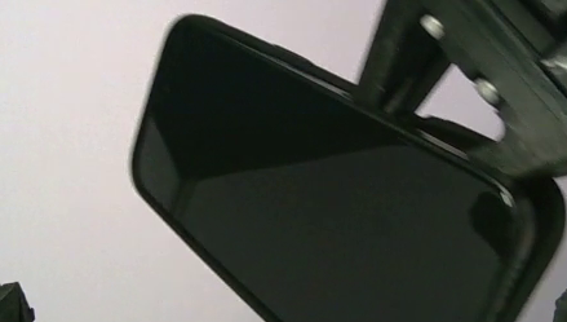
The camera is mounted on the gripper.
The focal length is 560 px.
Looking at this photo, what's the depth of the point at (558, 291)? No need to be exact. Roughly 52cm from the viewpoint.
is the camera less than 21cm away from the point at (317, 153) Yes.
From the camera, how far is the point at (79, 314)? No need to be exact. 47cm from the camera.
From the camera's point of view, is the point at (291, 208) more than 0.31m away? No.
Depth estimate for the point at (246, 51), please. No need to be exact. 18cm.
